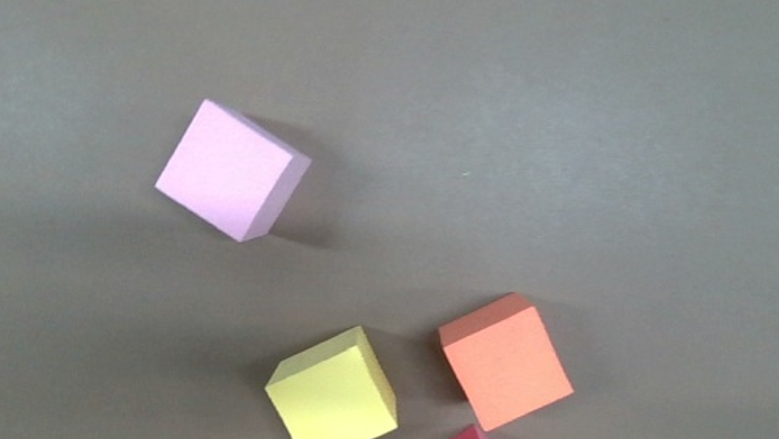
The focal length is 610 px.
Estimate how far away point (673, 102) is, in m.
0.390
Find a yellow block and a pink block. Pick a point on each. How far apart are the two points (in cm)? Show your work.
Yellow block: at (330, 392), depth ≈ 37.2 cm
Pink block: at (233, 174), depth ≈ 34.8 cm
Difference across the image ≈ 14.0 cm
Depth difference = 37.2 − 34.8 = 2.4 cm
Straight-line distance = √(difference across the image² + depth difference²) = √(14.0² + 2.4²) = 14.2 cm
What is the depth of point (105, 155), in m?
0.411
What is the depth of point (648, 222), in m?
0.404
